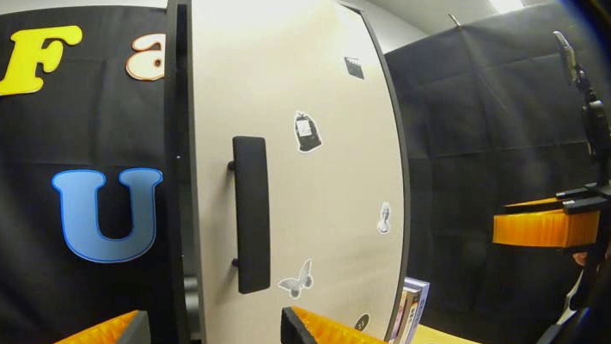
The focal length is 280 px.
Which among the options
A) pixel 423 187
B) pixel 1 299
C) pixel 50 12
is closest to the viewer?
pixel 1 299

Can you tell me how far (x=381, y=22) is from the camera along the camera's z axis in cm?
153.2

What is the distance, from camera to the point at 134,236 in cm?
63.0

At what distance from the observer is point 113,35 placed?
649 millimetres

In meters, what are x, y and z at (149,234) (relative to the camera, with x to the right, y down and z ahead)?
(-0.424, 0.201, 0.657)

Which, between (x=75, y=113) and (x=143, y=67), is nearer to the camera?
(x=75, y=113)

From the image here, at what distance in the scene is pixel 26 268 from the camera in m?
0.411

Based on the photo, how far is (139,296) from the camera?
0.609m

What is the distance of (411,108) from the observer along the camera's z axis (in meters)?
1.228

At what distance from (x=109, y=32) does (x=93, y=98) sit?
30.3 centimetres

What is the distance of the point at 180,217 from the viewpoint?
0.284m

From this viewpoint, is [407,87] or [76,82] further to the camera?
[407,87]

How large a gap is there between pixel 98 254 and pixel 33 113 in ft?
1.710

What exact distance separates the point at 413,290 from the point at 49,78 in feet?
3.959

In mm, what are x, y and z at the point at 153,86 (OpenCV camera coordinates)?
(-449, -315, 720)

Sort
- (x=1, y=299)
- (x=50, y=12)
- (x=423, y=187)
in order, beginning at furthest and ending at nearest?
(x=423, y=187), (x=50, y=12), (x=1, y=299)

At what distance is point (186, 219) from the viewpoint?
0.286 m

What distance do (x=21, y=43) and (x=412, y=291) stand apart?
1.410 m

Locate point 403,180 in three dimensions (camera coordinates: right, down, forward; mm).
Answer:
(175, 14, 463)

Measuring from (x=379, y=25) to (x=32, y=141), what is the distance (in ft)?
6.229

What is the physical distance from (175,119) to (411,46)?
53.07 inches

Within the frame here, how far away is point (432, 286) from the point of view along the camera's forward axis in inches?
39.11

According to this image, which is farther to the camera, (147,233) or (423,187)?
(423,187)
